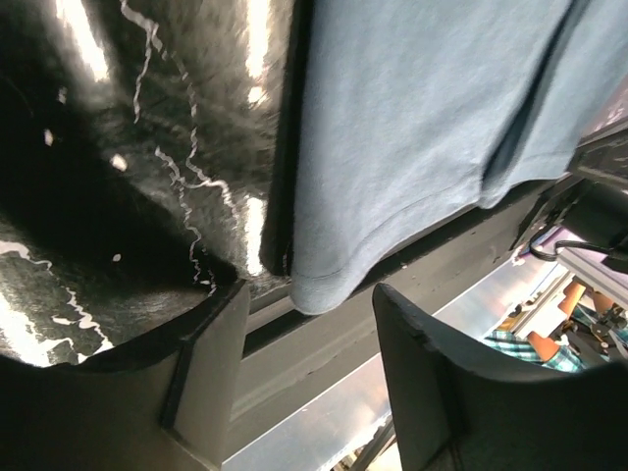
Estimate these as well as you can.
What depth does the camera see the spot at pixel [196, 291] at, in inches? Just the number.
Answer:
5
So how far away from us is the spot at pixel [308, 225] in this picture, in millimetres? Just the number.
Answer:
134
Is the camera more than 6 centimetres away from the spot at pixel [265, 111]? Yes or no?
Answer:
Yes.
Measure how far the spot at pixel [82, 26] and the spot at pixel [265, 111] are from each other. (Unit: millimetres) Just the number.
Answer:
48
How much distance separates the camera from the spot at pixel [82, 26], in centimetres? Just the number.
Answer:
7
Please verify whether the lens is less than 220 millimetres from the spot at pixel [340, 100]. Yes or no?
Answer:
Yes.
